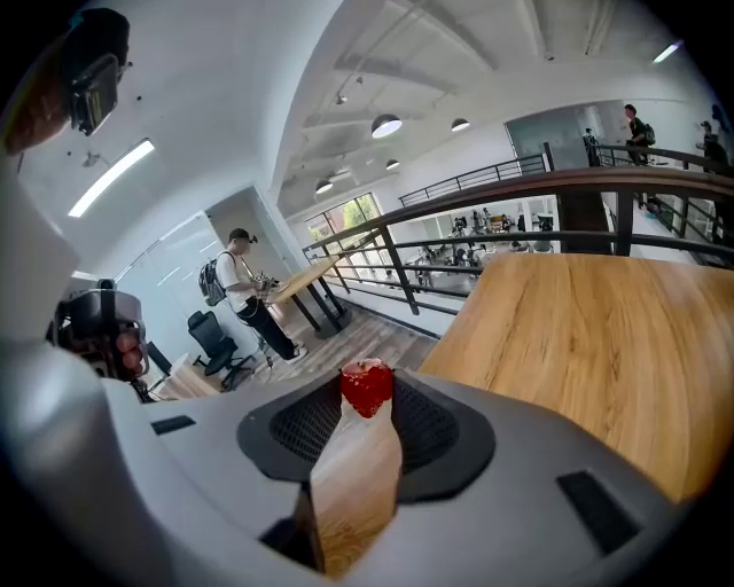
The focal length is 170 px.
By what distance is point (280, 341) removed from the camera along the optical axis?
5.199ft

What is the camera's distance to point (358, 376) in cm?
10.0

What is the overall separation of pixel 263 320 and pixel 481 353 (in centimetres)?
166.5

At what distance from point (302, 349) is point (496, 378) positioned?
1848 mm

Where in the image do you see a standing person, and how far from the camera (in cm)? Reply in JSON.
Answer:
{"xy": [247, 292], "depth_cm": 132.3}

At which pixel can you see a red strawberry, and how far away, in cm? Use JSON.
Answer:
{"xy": [365, 389], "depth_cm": 9.8}

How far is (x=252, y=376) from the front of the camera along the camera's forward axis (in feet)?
5.678

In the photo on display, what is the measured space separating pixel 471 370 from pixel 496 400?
291mm

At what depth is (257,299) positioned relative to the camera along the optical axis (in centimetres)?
139.5

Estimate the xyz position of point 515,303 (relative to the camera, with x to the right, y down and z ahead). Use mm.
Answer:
(360, 25, 358)

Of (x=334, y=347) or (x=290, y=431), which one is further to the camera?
(x=334, y=347)

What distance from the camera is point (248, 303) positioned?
1.319m

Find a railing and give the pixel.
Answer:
(551,189)

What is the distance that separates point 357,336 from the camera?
167.3 centimetres

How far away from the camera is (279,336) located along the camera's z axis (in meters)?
1.576

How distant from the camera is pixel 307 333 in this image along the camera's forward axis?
6.884 ft

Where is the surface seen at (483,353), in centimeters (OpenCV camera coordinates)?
(23.3, 12.5, 31.2)

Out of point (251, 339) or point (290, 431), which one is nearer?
point (290, 431)

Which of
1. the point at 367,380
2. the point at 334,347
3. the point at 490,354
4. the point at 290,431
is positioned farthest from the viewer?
the point at 334,347

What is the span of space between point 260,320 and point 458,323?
1600 millimetres
